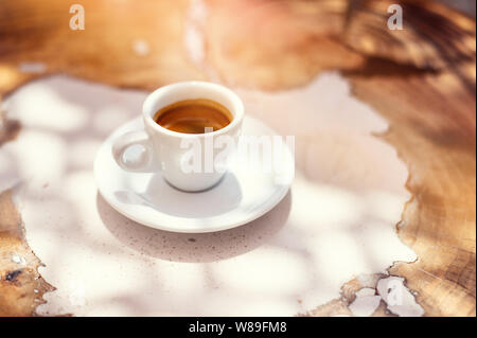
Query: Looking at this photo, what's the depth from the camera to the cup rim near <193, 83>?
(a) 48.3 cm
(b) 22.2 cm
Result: (a) 48.3 cm
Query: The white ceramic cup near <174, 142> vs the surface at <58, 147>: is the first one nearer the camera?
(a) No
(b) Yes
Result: (b) Yes
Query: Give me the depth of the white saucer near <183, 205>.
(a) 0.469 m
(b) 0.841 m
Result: (a) 0.469 m
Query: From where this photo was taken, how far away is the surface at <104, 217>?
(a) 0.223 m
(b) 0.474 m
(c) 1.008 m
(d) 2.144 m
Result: (b) 0.474 m
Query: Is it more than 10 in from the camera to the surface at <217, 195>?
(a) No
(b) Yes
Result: (b) Yes
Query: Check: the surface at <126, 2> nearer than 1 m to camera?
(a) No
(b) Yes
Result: (b) Yes
